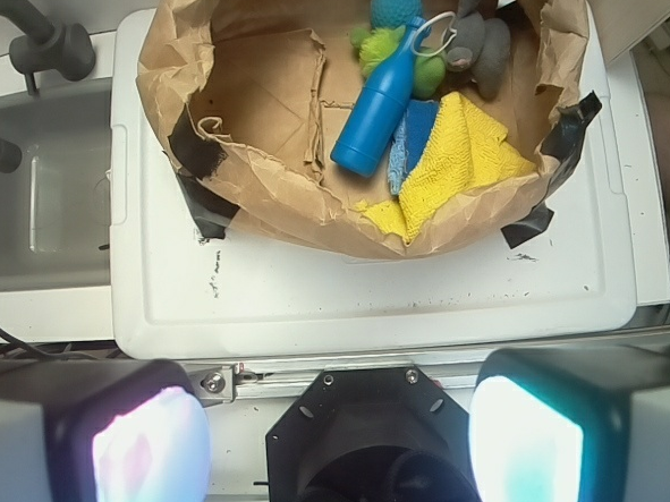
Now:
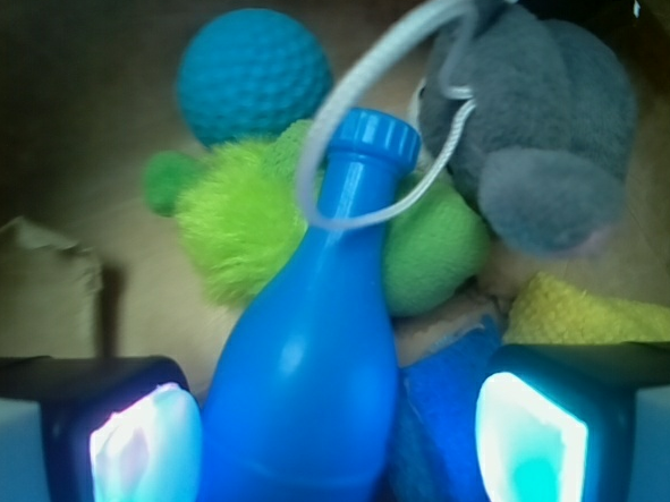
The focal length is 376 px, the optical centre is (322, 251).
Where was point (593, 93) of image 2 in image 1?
[490, 41]
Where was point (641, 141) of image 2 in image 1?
[524, 71]
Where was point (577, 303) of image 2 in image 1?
[470, 103]
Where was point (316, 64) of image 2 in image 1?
[419, 10]
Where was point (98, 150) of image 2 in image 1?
[328, 15]
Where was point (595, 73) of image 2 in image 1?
[495, 36]
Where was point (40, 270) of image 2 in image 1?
[302, 50]
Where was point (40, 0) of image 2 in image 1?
out of view
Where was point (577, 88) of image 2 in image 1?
[485, 38]
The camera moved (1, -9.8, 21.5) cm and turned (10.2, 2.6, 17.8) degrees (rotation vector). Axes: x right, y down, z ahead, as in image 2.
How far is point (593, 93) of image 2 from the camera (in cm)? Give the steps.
Same point in image 1: (490, 41)
Lens distortion: too large to triangulate
Estimated depth ≈ 6.9 cm
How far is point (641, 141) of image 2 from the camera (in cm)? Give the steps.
Same point in image 1: (524, 71)
Lens distortion: too large to triangulate
Estimated depth ≈ 10.2 cm
